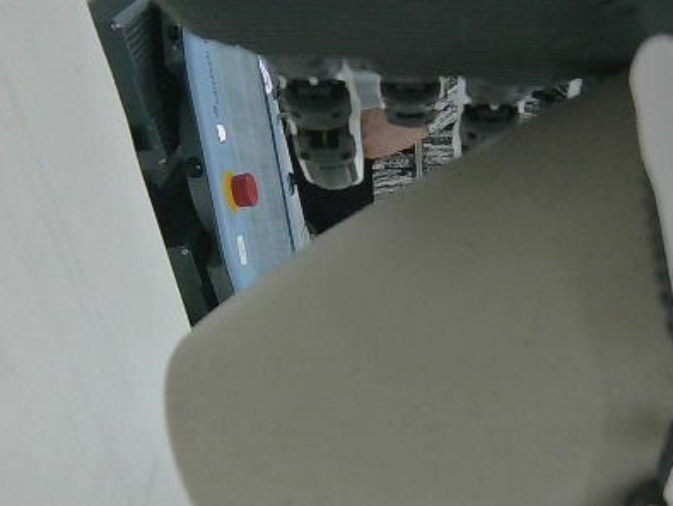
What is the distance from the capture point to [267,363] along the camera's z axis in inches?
4.92

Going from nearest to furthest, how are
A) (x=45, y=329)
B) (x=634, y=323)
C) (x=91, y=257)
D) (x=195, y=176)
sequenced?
(x=634, y=323) → (x=45, y=329) → (x=91, y=257) → (x=195, y=176)

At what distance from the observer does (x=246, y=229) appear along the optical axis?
2.297ft

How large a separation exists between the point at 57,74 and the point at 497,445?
0.425 meters

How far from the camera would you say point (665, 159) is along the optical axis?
7.8 cm

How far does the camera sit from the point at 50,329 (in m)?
0.435

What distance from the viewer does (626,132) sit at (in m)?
0.102

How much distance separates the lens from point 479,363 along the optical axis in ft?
0.350

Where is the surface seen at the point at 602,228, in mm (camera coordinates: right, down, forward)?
(35, -3, 101)

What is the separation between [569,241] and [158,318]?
485mm

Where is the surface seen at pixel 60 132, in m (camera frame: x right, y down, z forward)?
(-0.156, -0.068, 0.467)

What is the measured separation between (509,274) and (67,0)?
45.1 cm

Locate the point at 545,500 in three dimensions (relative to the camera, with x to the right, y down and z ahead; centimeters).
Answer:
(2.9, 3.5, 10.8)

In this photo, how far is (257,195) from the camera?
2.287 ft

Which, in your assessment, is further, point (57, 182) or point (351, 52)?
point (57, 182)

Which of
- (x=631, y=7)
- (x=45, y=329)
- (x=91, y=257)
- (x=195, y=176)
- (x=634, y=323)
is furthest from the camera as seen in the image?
(x=195, y=176)

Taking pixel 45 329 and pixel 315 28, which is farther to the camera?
pixel 45 329

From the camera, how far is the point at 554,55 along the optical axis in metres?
0.088

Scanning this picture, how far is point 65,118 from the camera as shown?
0.474 metres

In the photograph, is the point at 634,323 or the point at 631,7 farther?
the point at 634,323

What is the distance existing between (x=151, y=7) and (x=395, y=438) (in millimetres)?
605

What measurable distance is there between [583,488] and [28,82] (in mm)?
408

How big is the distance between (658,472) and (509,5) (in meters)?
0.062
